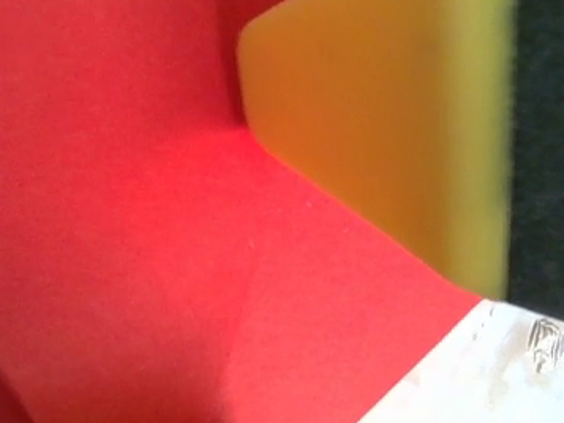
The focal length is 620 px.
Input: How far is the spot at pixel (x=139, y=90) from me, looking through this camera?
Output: Its depth is about 7.8cm.
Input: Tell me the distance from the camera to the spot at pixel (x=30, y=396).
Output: Looks like 7.2cm.
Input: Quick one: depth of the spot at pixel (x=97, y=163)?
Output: Estimated at 7.5cm.
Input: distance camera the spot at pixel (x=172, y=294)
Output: It's about 8.5cm away.
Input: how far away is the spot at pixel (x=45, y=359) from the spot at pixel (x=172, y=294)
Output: Somewhere around 1.9cm.
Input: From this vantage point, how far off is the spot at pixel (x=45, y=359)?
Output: Roughly 7.3cm.
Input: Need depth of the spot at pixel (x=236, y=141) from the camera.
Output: Roughly 8.9cm.
